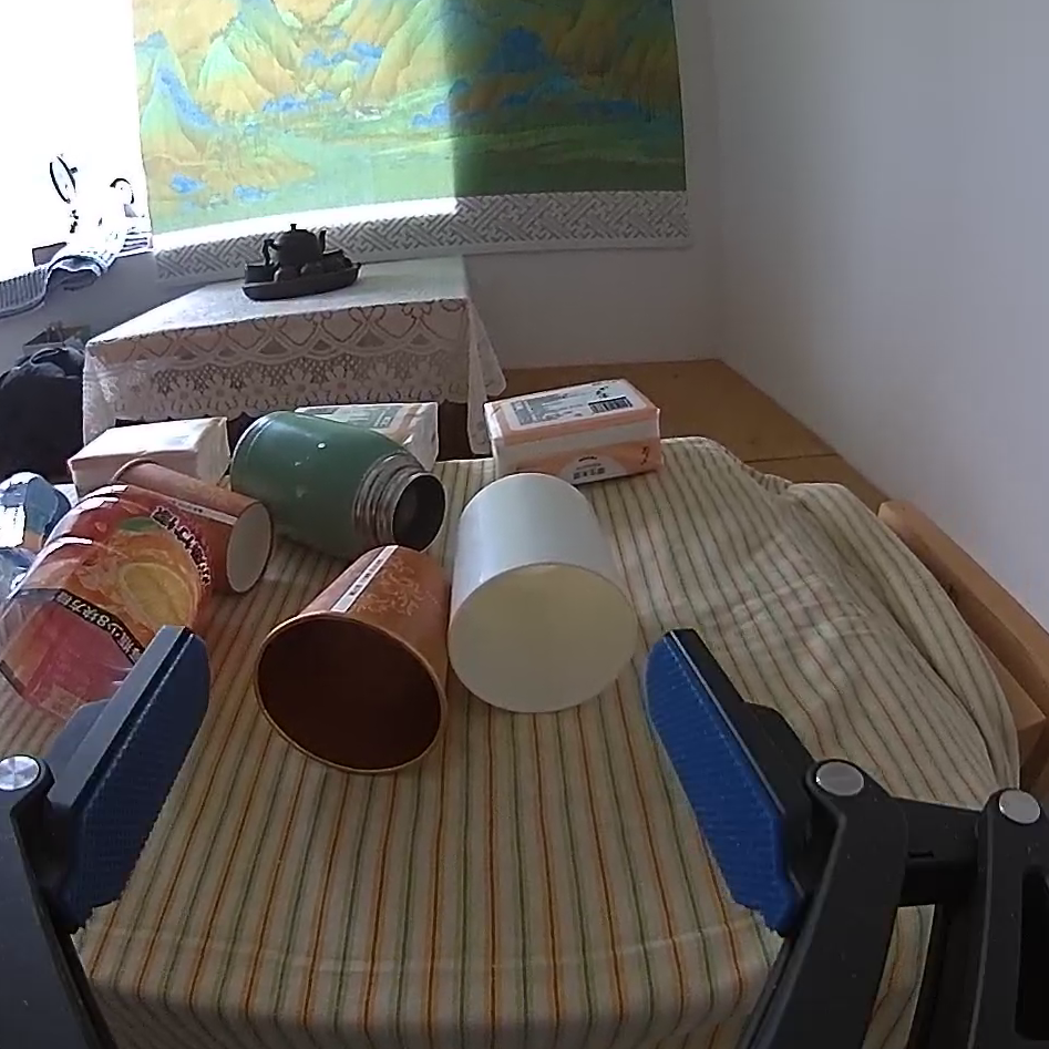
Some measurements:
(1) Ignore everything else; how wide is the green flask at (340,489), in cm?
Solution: I'd estimate 7.7 centimetres.
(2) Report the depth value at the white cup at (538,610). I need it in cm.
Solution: Approximately 25.3 centimetres.
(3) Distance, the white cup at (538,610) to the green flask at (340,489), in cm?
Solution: Roughly 14.8 centimetres.
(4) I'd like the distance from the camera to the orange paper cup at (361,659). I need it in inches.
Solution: The camera is 10.1 inches from the orange paper cup at (361,659).
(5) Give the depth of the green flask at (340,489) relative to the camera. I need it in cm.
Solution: It's roughly 36.5 centimetres from the lens.
